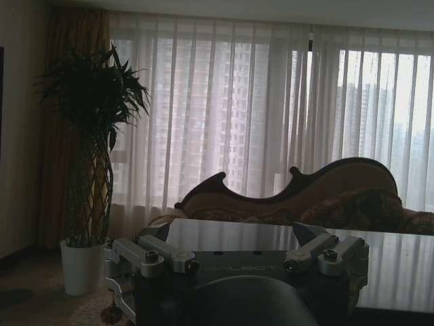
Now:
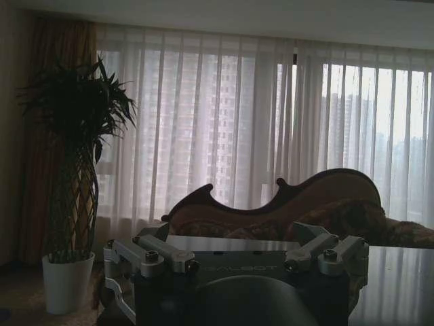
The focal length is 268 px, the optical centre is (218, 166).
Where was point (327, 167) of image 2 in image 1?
[342, 156]
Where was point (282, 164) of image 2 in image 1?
[295, 153]
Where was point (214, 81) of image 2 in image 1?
[227, 71]
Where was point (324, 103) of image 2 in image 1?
[340, 91]
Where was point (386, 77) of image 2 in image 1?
[407, 62]
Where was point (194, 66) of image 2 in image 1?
[207, 56]
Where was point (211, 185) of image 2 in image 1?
[223, 174]
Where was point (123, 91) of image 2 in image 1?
[137, 79]
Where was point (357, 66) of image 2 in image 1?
[376, 52]
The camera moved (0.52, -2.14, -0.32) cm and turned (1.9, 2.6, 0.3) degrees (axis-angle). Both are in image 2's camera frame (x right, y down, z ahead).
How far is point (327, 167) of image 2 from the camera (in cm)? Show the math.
Same point in image 1: (342, 156)
Lens distortion: small
Corrected for the turn = (342, 156) rotated by (-1.9, -2.6, -0.3) degrees = (327, 164)
Shift in y = 164 - 167 = -3 px, too small to triangulate
Depth ~ 267.0 cm
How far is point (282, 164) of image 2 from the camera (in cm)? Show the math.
Same point in image 1: (295, 153)
Lens distortion: small
Corrected for the turn = (295, 153) rotated by (-1.9, -2.6, -0.3) degrees = (282, 162)
Shift in y = 162 - 164 = -2 px, too small to triangulate
Depth ~ 268.3 cm
